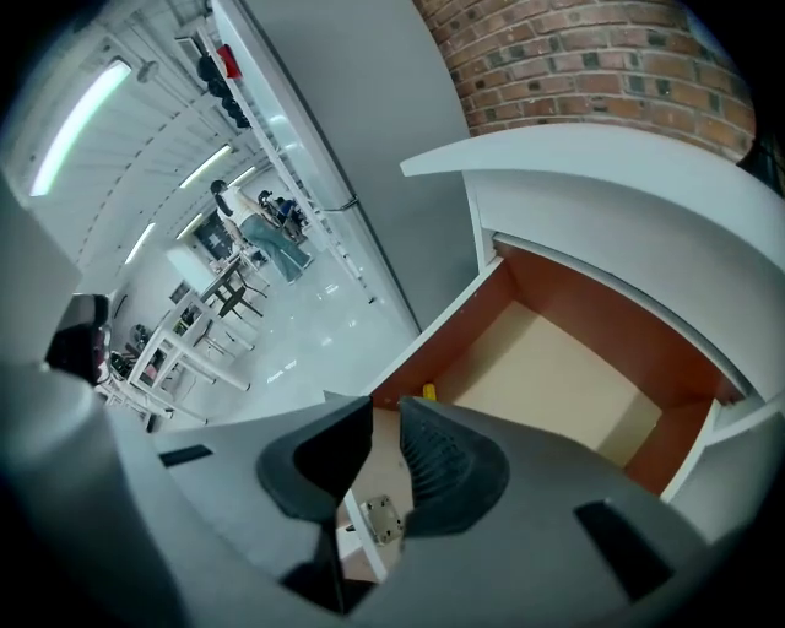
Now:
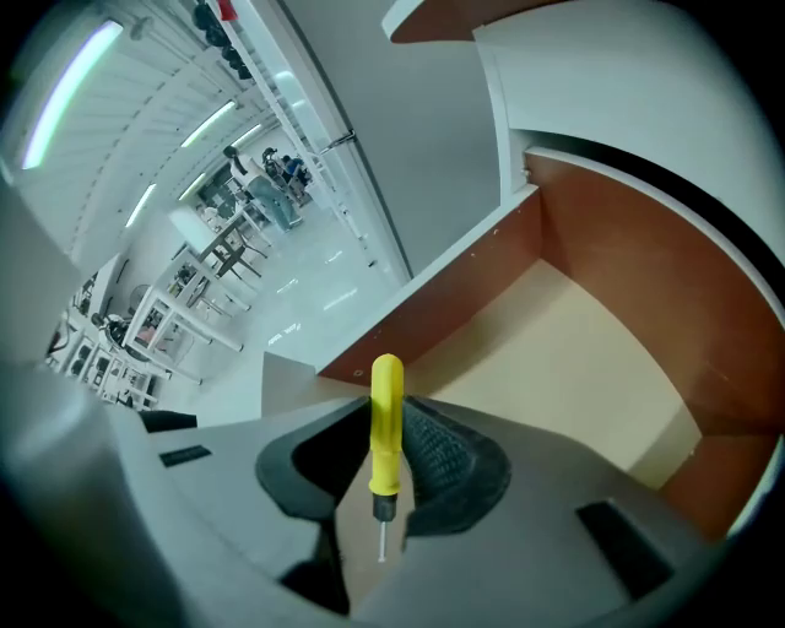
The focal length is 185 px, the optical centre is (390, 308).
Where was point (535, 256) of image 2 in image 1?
[509, 299]
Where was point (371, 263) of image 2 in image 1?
[370, 299]
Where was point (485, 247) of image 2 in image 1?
[470, 304]
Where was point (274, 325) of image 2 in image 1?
[276, 363]
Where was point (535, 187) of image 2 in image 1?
[501, 258]
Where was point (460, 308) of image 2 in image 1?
[457, 344]
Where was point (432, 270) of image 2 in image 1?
[435, 325]
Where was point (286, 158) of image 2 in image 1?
[280, 200]
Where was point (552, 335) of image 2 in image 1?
[526, 356]
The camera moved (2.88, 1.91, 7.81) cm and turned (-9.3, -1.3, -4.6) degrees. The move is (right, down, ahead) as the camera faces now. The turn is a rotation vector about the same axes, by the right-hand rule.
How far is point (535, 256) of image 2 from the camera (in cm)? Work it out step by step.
In image 1: (509, 299)
Lens distortion: too large to triangulate
Depth ≈ 17.9 cm
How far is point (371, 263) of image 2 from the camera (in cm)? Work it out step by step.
In image 1: (370, 299)
Lens distortion: small
Corrected for the turn = (370, 299) rotated by (9.3, 1.3, 4.6) degrees = (376, 267)
Shift in x = 376 - 371 = 5 px, too small to triangulate
Depth ≈ 120.9 cm
